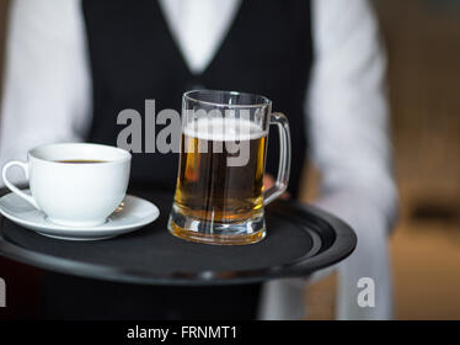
Along its longest axis, how long is the white coffee cup seen at (74, 181)?
Options: 11.4 centimetres | 21.8 centimetres | 41.5 centimetres | 79.1 centimetres
11.4 centimetres
will need to grip the beer mug seen at (226, 168), how wide is it
Options: 6.0 centimetres | 10.4 centimetres | 31.4 centimetres | 18.0 centimetres
10.4 centimetres
how far away is the beer mug seen at (226, 168) from the camera in this shot
Options: 201.5 centimetres | 113.3 centimetres
113.3 centimetres
